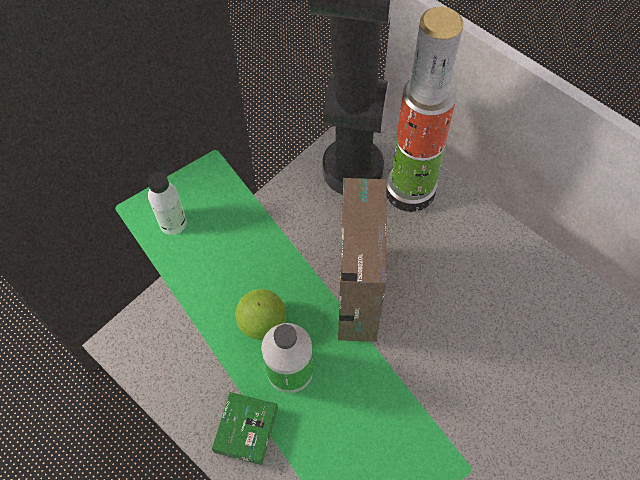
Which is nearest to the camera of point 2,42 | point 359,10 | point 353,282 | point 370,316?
point 359,10

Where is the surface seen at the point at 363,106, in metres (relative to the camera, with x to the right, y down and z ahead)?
(0.062, -0.189, 1.032)

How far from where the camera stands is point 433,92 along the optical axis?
3.166 ft

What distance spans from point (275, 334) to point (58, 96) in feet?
1.996

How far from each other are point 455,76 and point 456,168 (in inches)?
9.08

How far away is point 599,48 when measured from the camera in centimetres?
249.2

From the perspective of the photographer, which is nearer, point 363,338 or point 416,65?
point 416,65

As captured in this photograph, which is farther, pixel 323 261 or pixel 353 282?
pixel 323 261

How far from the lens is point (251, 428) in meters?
1.015

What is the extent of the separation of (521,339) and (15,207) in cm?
91.6

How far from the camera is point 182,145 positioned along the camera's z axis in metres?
1.619

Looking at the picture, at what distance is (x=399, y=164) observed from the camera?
1128 mm

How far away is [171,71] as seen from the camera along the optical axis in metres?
1.431

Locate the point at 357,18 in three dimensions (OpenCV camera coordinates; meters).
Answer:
(0.040, -0.238, 0.783)

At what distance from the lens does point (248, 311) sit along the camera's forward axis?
1.056 metres

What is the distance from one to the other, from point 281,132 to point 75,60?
3.774 ft

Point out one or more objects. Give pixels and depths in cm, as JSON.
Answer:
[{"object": "box", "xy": [245, 428], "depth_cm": 101.5}, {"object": "can", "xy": [424, 124], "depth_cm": 101.1}]

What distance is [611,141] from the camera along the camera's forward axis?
1062 mm
